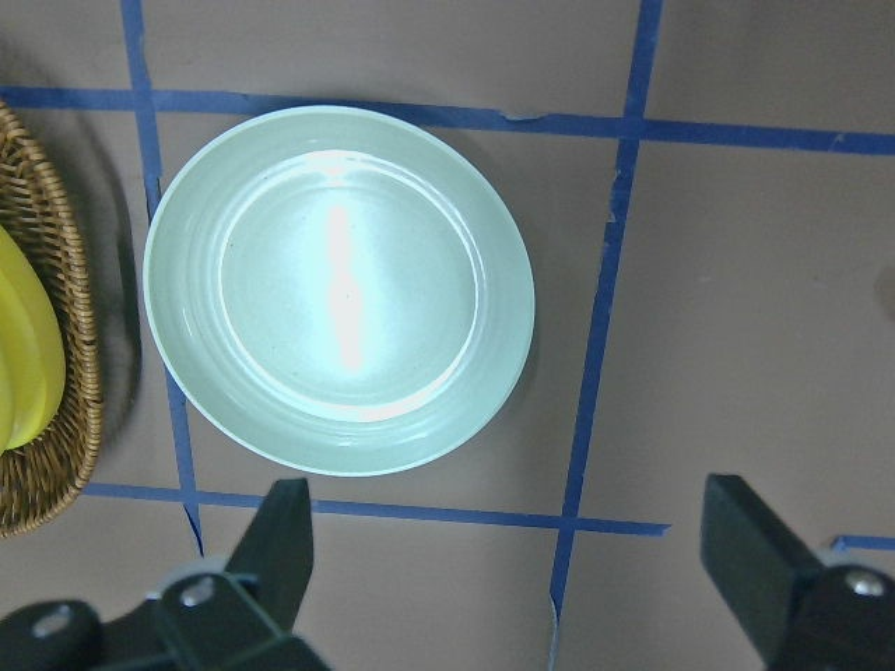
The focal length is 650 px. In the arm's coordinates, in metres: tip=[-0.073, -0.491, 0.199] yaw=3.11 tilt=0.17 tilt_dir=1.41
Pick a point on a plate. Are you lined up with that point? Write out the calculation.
Plate: at (340, 287)
Spot straight below the gripper: (496, 277)
Gap right in the image ≈ -0.083 m
Gap up in the image ≈ -0.007 m
Image right, in the arm's axes = (cos(yaw), sin(yaw)) = (cos(3.11), sin(3.11)) = (-1.000, 0.032)
Image up, in the arm's axes = (-sin(yaw), cos(yaw)) = (-0.032, -1.000)
Move = gap right * image right + gap up * image up = -0.083 * (-1.000, 0.032) + (-0.007) * (-0.032, -1.000) = (0.083, 0.004) m
New position = tip + move = (-0.073, -0.491) + (0.083, 0.004) = (0.010, -0.487) m
Length of the move = sqrt(0.083^2 + 0.004^2) = 0.083 m
Lined up (within 0.02 m)? 0.083 >= 0.02, so no
